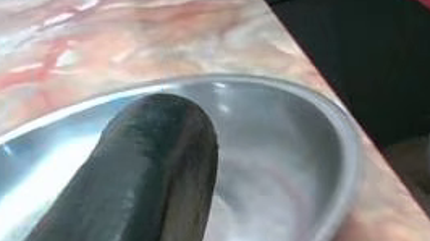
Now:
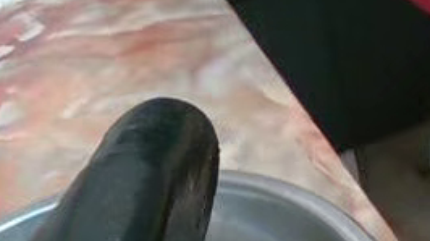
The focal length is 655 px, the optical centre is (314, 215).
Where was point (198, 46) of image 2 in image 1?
[227, 16]
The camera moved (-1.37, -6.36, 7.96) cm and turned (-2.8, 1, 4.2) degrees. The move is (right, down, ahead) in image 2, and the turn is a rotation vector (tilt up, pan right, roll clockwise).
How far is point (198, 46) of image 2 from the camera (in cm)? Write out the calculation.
Match in image 1: (227, 16)
Lens distortion: small
Without the rotation = (227, 16) rotated by (2.8, -1, -4.2) degrees = (198, -13)
Disparity in y = -13 - 46 = -59 px
Pixels from centre = -13 - 215 = -228 px
Depth = (focal length · move down - pixels from centre · move ahead) / disparity = (655 · (-6.36) - (-228) · 7.96) / (-59) = (-4165.8 - (-1814.88)) / (-59) = -2350.92 / (-59) = 39.8 cm
